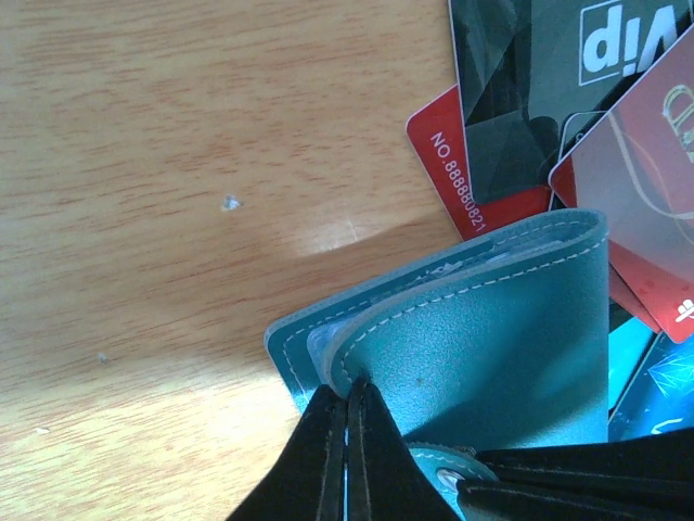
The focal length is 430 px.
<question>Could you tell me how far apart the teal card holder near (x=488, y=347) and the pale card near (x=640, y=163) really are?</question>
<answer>58 mm</answer>
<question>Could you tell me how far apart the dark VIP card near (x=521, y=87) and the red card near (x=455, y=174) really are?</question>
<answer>22 mm</answer>
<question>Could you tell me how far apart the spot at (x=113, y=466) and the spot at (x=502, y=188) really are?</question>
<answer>115 mm</answer>
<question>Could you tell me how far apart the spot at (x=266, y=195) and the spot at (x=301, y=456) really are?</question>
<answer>48 mm</answer>
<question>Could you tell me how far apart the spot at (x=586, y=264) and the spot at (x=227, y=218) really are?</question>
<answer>79 mm</answer>
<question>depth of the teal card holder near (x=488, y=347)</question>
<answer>97 mm</answer>
